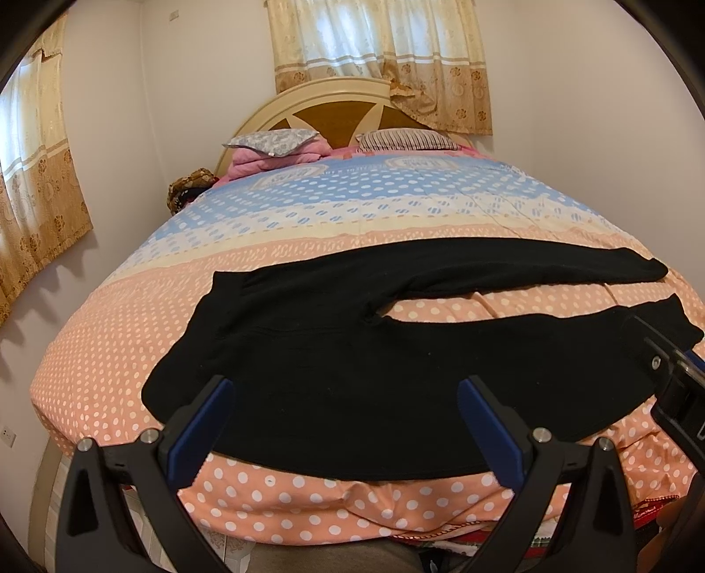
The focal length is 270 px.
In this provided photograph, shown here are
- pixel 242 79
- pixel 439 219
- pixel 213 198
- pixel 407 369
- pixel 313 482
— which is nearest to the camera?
pixel 313 482

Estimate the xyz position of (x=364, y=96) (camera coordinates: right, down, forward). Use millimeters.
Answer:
(147, -1423, 1498)

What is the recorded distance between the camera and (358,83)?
1443mm

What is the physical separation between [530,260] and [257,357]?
380mm

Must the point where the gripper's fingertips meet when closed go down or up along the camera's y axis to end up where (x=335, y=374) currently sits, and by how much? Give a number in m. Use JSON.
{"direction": "down", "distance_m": 0.030}

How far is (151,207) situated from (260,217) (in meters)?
1.53

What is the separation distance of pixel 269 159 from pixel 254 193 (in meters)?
0.57

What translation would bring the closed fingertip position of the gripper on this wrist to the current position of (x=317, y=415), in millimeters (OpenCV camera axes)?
(-21, 57, 74)

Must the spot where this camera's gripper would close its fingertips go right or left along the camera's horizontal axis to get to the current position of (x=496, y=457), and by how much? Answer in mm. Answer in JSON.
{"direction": "right", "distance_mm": 51}

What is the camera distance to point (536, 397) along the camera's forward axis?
180mm

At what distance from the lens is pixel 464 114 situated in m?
1.52

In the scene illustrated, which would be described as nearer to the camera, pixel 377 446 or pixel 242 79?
pixel 377 446

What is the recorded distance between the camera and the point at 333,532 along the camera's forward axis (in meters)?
0.14

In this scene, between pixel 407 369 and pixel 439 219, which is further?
pixel 439 219

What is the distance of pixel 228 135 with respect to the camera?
1.62m

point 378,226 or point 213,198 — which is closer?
point 378,226

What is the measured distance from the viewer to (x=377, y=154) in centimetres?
128.5

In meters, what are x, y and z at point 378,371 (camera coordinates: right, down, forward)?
(0.030, 0.061, 0.227)

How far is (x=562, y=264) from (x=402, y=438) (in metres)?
0.34

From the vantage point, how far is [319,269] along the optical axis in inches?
14.99

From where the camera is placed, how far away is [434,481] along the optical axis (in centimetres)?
15.8

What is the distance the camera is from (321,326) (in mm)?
281

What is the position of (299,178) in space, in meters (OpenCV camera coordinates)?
(-0.175, -0.484, 0.995)

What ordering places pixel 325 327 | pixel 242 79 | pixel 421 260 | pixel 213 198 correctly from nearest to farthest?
pixel 325 327, pixel 421 260, pixel 213 198, pixel 242 79

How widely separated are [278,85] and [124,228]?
4.694 ft

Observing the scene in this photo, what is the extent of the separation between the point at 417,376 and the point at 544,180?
2.59 meters

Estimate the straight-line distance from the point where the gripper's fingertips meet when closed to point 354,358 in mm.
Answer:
114
